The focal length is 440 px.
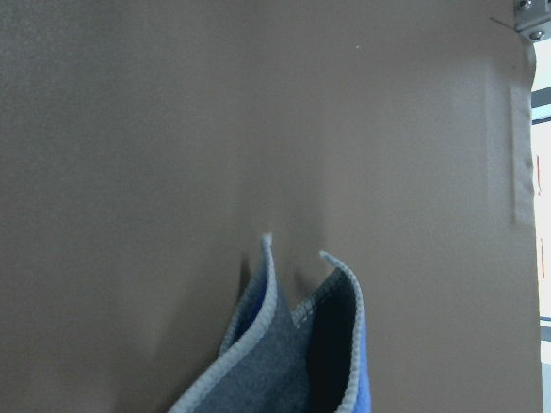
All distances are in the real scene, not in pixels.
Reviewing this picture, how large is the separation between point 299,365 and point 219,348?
33 millimetres

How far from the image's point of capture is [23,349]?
14.0cm

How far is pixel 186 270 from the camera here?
173 mm

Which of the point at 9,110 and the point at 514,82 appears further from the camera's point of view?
the point at 514,82

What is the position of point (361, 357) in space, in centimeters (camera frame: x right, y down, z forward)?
(3.2, 5.7, 16.5)

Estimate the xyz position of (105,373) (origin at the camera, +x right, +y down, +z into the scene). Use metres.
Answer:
(-0.060, 0.058, 0.153)

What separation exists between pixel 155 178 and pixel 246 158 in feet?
0.140

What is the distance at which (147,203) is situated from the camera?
0.166 meters

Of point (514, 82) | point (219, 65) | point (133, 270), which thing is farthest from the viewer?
point (514, 82)

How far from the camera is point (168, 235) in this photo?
17.0 cm

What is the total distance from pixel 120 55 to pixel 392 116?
154mm

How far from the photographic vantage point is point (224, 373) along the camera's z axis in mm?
157

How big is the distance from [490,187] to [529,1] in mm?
150

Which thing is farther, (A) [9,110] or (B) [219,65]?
(B) [219,65]

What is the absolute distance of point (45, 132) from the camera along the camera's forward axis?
0.148 metres

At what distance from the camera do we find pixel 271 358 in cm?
17.0

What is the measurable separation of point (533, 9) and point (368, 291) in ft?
0.851

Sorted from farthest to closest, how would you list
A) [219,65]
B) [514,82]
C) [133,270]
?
[514,82] > [219,65] > [133,270]

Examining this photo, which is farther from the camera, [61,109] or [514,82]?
[514,82]

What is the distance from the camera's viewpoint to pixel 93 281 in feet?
0.503

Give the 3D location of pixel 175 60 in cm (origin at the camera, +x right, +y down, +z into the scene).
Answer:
(-4.1, -6.0, 17.8)

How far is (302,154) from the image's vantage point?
0.212 meters

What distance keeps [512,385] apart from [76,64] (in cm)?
32.8
